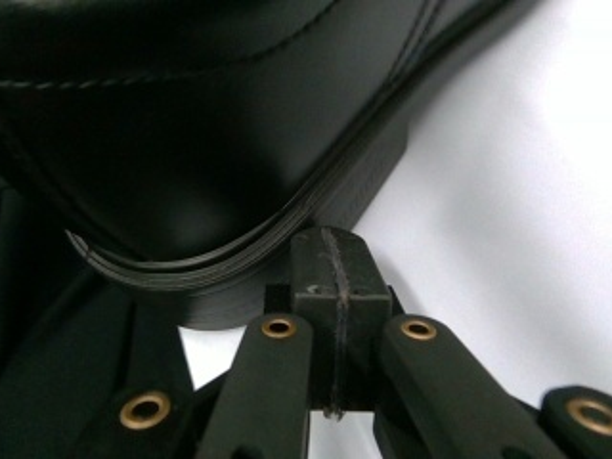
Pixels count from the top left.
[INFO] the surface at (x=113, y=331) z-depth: 22.6 centimeters
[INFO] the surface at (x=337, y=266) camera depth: 8.9 centimeters
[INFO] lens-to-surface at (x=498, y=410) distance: 5.6 centimeters
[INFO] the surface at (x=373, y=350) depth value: 8.0 centimeters
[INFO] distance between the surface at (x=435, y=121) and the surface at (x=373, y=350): 10.2 centimeters
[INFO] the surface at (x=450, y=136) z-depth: 15.0 centimeters
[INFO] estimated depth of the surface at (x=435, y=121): 15.4 centimeters
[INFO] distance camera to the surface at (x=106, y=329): 22.7 centimeters
